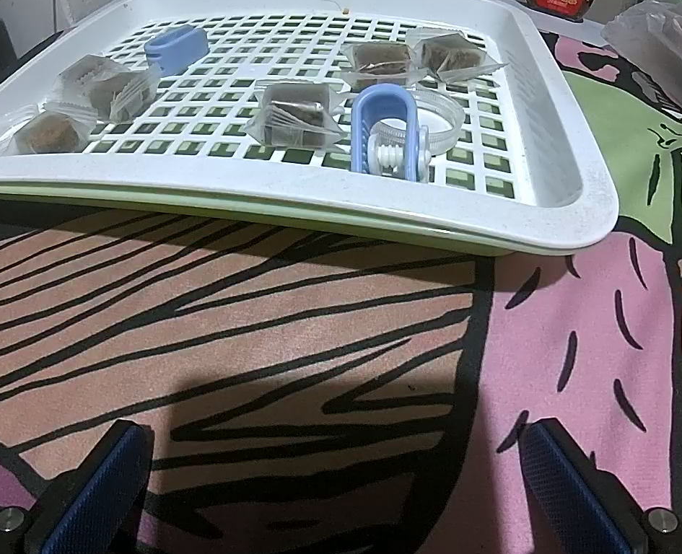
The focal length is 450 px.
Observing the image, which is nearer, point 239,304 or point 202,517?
point 202,517

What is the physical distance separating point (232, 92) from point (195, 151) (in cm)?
5.3

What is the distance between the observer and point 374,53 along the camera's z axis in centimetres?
19.7

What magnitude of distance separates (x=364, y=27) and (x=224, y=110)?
0.14m

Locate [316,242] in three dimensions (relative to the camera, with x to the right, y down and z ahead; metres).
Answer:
(-0.009, -0.012, 0.156)

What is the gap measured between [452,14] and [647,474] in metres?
0.30

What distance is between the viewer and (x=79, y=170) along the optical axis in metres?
0.13

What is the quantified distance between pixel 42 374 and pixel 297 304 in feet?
0.30

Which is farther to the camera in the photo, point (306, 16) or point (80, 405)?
point (306, 16)

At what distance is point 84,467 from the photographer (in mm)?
77

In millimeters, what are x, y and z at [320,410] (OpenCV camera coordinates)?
(-6, 36, 117)

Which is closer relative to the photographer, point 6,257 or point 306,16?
point 6,257

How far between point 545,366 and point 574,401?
15 millimetres

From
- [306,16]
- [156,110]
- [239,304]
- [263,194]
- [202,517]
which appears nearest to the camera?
[202,517]

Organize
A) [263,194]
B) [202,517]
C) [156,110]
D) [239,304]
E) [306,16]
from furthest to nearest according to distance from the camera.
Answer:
[306,16]
[156,110]
[239,304]
[263,194]
[202,517]

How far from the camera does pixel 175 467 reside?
10.5 cm

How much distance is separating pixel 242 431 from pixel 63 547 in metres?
0.06

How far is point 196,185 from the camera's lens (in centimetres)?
11.9

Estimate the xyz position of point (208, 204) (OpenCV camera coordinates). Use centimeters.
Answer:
(-3.9, -2.2, 12.5)

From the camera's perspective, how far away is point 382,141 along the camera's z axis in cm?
16.5

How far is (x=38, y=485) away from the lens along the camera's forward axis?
9.7 cm

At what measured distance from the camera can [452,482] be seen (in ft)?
0.34

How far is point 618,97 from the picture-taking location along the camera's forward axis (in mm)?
245
